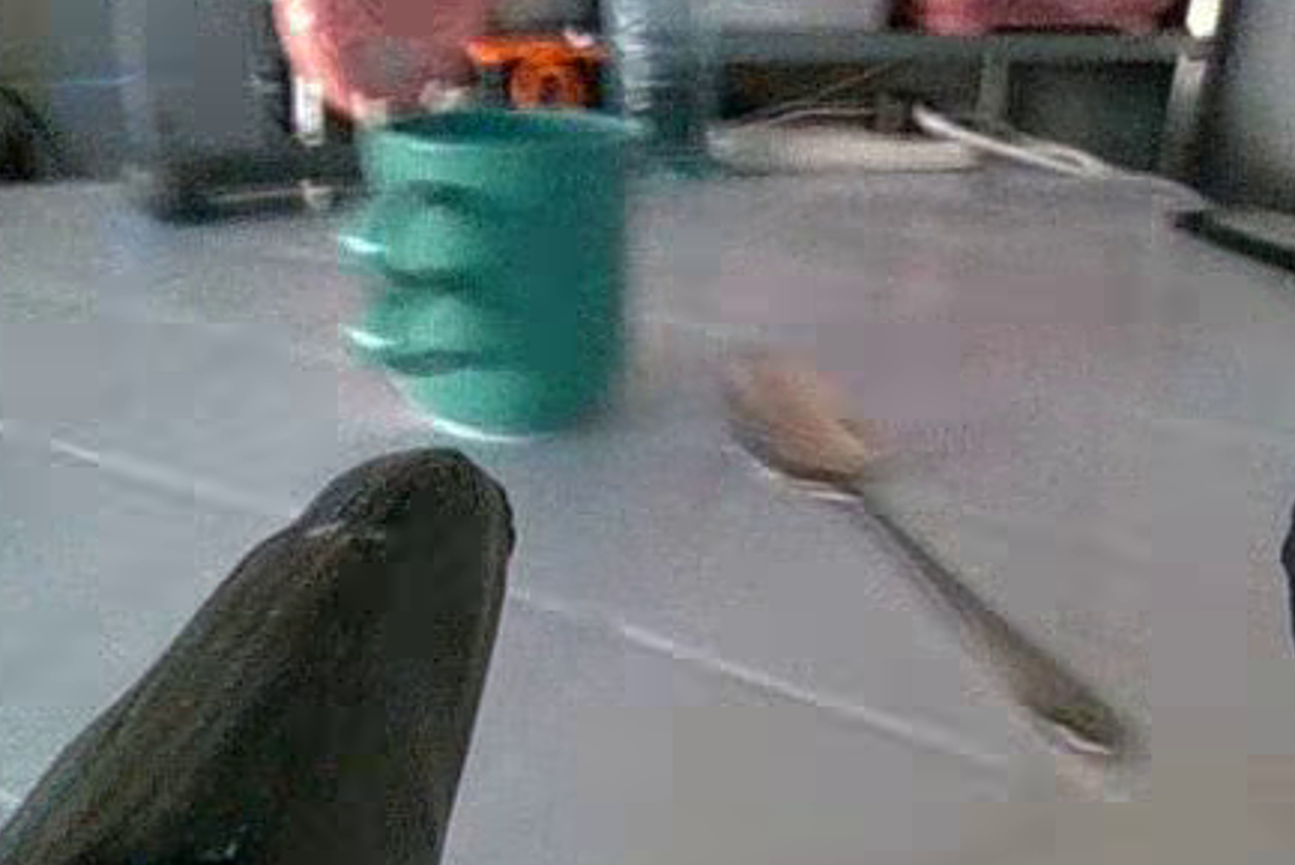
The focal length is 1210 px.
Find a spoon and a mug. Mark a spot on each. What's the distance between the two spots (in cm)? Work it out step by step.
Spoon: pixel (791, 423), depth: about 37.5 cm
Mug: pixel (485, 240), depth: about 34.9 cm
Difference in the image plane: about 10.3 cm
Depth difference = 37.5 - 34.9 = 2.6 cm
Straight-line distance = sqrt(difference in the image plane^2 + depth difference^2) = sqrt(10.3^2 + 2.6^2) = 10.6 cm
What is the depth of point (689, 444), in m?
0.39
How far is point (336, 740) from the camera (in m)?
0.07
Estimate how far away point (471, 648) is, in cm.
9.1
